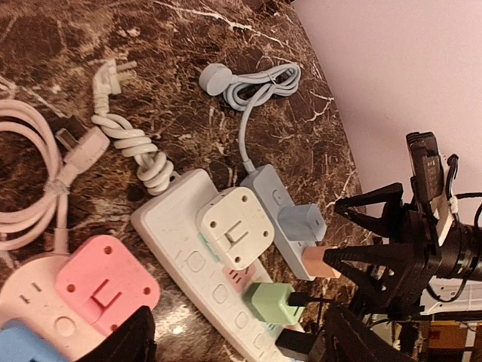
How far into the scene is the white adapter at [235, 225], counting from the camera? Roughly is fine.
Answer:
22 cm
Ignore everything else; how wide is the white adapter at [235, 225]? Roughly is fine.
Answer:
6 cm
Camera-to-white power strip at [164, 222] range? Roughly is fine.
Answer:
20 cm
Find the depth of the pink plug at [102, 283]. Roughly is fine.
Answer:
14 cm
